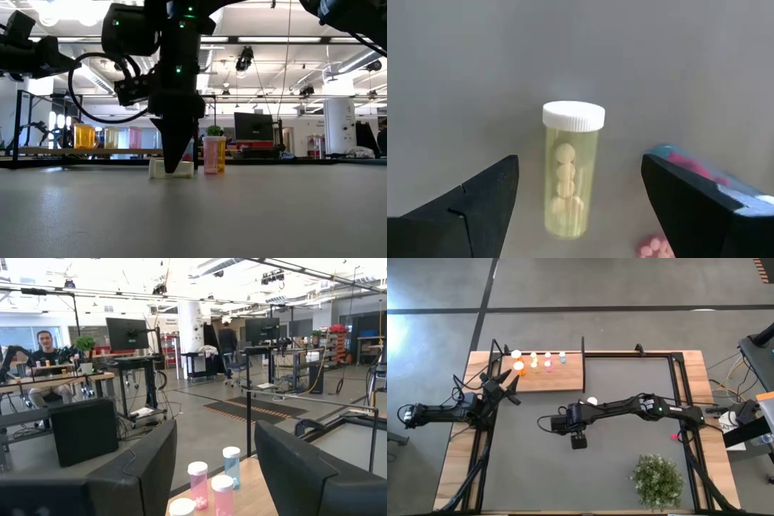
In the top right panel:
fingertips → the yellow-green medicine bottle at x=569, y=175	0.01 m
